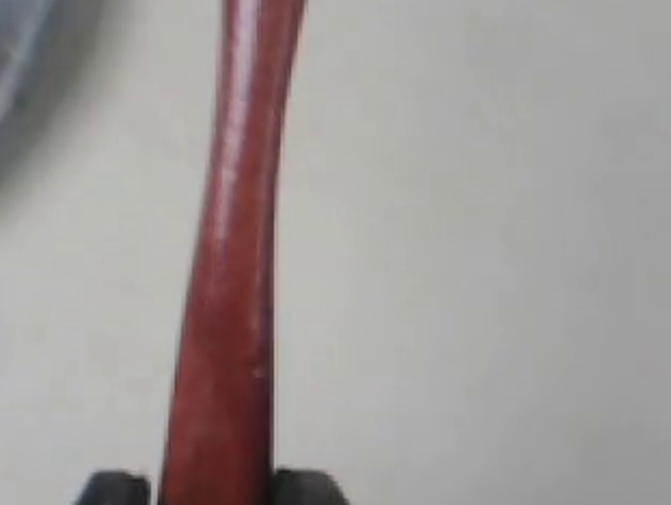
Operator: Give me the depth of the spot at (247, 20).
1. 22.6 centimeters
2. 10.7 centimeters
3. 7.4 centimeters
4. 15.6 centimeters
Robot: 2
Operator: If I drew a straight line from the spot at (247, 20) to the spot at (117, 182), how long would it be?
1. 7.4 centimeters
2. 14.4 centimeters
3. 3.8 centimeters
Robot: 2
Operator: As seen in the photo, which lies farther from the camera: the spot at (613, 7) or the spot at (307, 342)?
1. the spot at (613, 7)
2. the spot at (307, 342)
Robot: 1
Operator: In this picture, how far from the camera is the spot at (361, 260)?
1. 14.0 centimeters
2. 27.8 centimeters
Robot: 2
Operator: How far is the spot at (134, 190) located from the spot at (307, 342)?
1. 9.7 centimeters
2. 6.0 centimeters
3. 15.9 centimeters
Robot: 2
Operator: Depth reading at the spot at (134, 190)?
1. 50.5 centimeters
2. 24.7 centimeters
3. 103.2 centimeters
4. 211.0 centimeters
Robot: 2
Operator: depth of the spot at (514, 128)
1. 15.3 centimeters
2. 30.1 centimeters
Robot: 2
